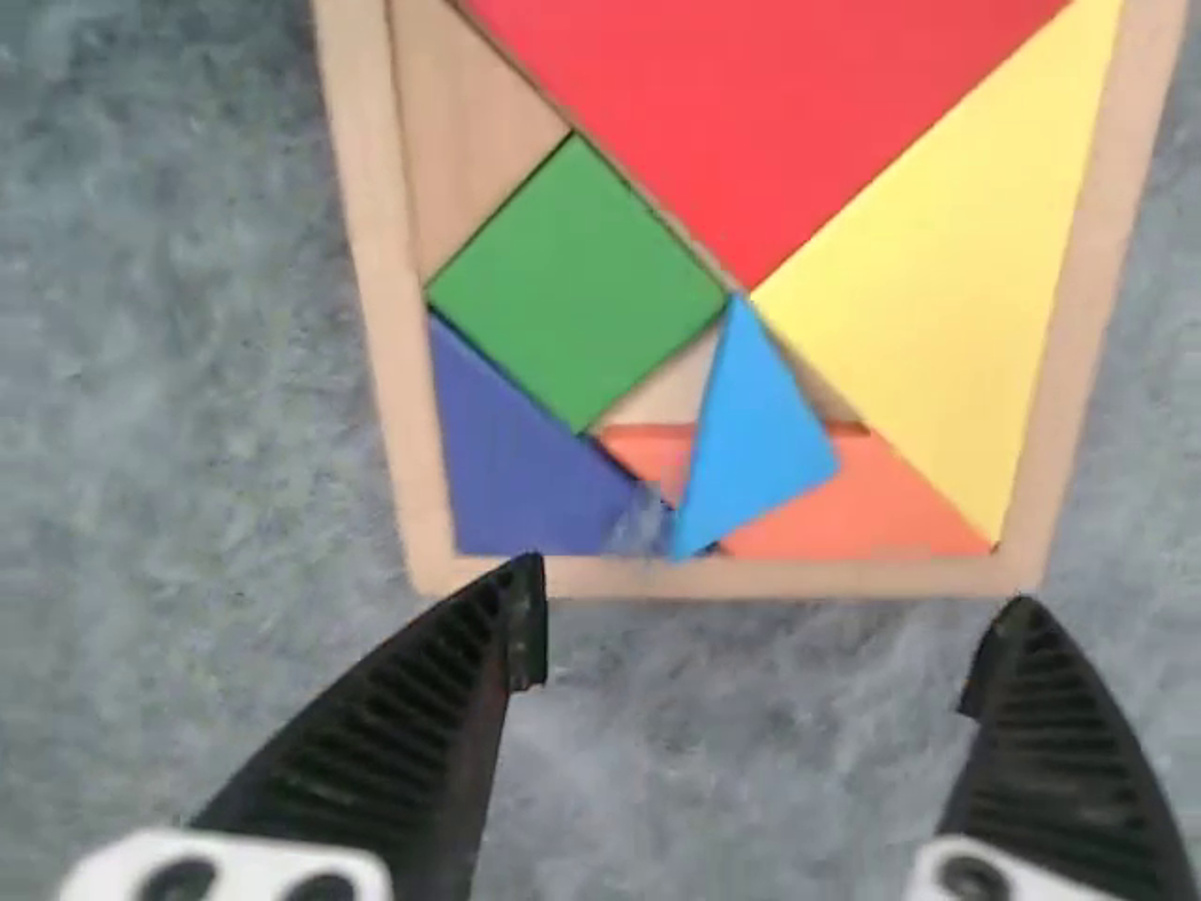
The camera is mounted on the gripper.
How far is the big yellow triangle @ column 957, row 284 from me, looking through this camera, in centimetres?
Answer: about 13.5 cm
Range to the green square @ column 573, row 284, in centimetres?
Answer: about 13.5 cm
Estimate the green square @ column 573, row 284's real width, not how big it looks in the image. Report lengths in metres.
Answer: about 0.036 m
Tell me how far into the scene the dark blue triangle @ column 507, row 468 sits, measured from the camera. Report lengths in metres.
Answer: about 0.152 m
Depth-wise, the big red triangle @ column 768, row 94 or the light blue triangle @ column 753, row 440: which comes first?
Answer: the big red triangle
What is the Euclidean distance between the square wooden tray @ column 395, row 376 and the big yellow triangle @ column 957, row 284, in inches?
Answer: about 3.7 in
